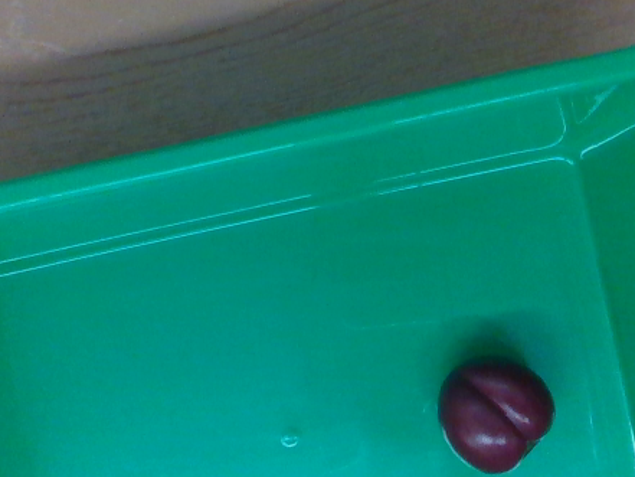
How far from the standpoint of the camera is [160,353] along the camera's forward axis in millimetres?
461

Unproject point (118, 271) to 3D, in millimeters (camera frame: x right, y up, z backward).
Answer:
(-104, -17, -460)

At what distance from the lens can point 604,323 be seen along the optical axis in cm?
45.0

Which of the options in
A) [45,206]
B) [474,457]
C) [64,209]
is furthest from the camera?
[474,457]

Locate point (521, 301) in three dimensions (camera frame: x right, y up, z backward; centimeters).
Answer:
(10.5, -3.2, -45.1)

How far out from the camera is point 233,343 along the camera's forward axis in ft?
1.508

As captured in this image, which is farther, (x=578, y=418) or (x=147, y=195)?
(x=578, y=418)

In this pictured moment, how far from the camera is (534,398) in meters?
0.410

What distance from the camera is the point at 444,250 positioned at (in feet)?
1.484

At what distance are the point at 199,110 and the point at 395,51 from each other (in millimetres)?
106

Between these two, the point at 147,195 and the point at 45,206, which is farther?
the point at 147,195

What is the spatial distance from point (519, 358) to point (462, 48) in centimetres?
16.1

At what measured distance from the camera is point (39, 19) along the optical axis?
0.463 metres

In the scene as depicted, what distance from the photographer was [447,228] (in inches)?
17.78

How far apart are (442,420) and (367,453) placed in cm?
5.4

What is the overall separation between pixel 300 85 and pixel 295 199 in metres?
0.059

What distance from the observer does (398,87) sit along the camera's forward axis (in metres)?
0.452

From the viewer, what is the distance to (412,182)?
1.479 ft

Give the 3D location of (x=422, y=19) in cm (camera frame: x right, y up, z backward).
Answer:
(5.4, 11.2, -45.0)

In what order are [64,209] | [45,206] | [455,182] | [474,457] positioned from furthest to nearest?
[455,182] → [474,457] → [64,209] → [45,206]

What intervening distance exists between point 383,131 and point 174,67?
175 millimetres

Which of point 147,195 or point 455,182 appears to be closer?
point 147,195

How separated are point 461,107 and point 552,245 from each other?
6.07 inches
